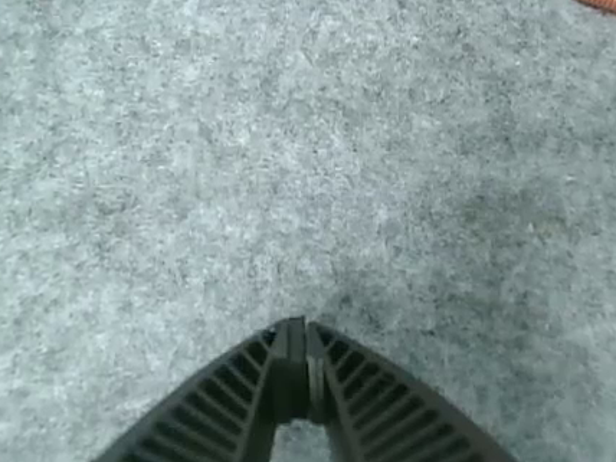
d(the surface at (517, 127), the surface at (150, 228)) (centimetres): 8.9
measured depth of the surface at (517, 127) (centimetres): 15.5
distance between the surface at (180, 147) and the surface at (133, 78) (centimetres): 2.1
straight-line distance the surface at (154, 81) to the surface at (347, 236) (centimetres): 5.9
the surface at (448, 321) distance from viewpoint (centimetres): 14.5
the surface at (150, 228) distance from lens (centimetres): 14.9
